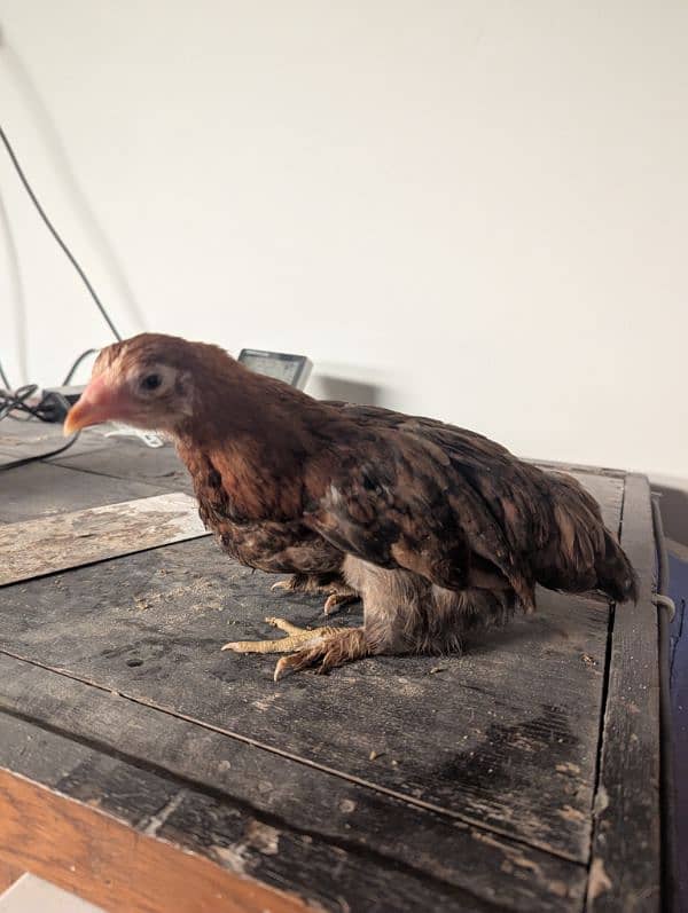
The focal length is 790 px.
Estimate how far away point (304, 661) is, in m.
0.312
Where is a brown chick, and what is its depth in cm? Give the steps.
Pixel: (359, 503)
Edges: (88, 384), (625, 599)
Apparent span = √((625 - 88)² + (599 - 384)²) = 578 px
Real span ≈ 22.6 cm
Depth = focal length × real span / apparent span = 790 × 22.6 / 578 = 30.9 cm
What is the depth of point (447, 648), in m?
0.325
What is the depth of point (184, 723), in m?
0.276
